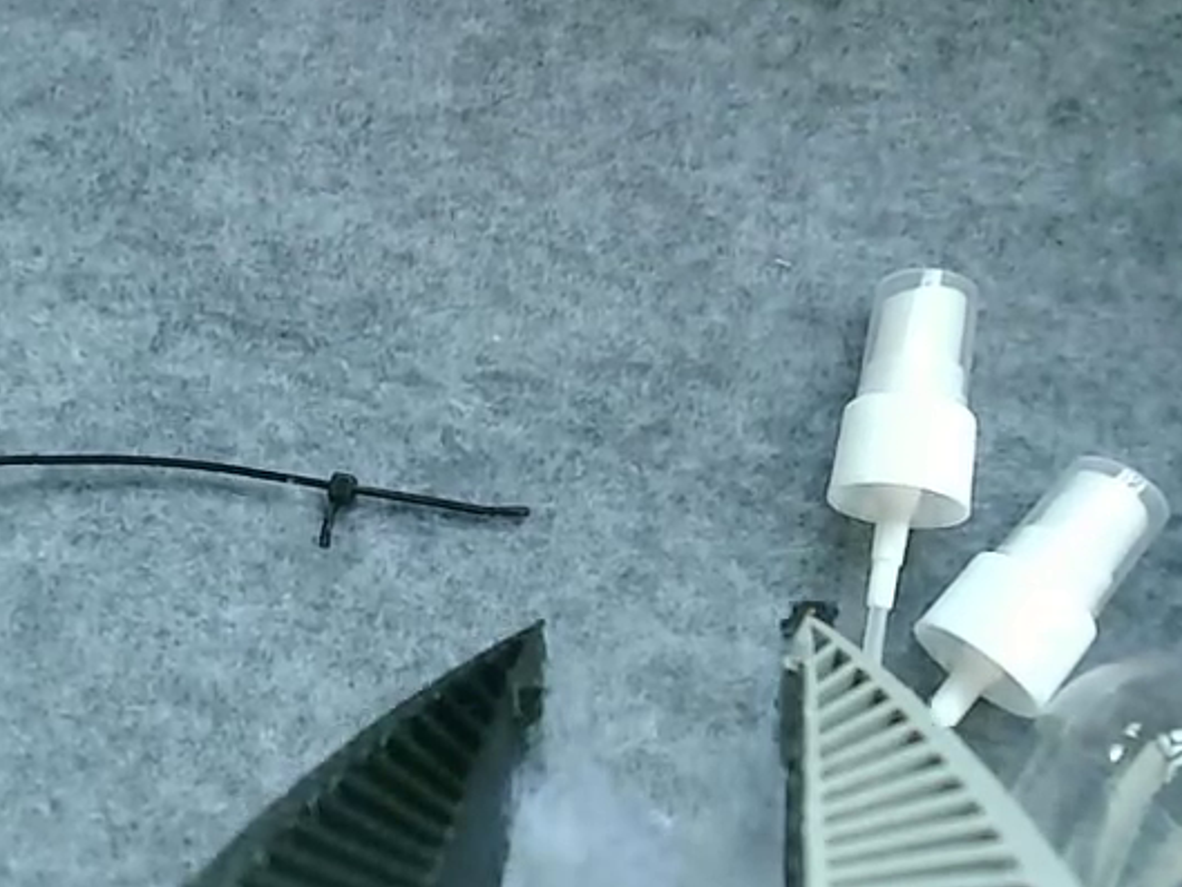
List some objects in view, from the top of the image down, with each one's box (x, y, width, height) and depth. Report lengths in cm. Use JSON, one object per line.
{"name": "white spray pump", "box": [829, 268, 147, 393], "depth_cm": 16.2}
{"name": "white spray pump", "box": [914, 456, 255, 270], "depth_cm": 15.7}

